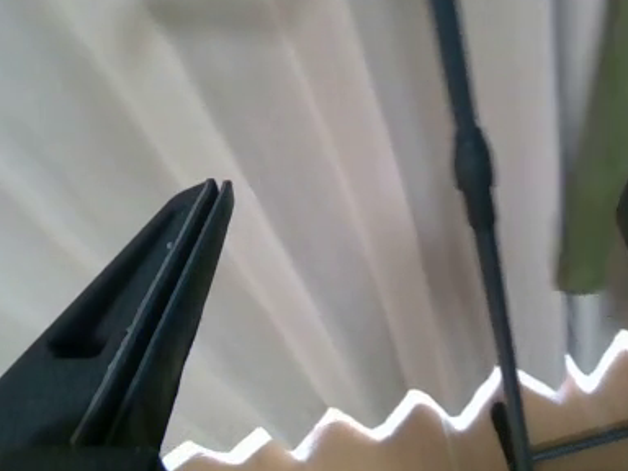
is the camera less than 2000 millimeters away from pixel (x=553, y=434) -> yes
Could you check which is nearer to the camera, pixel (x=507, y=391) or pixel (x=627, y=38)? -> pixel (x=627, y=38)
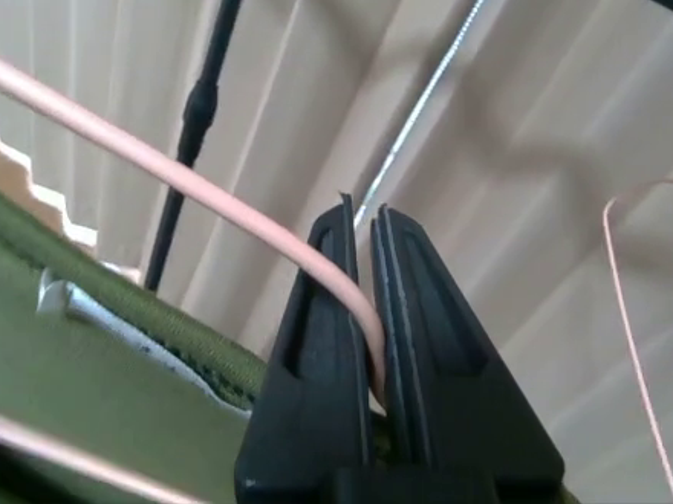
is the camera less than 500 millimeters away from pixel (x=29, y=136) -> no
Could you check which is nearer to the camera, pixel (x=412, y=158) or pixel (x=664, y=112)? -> pixel (x=664, y=112)
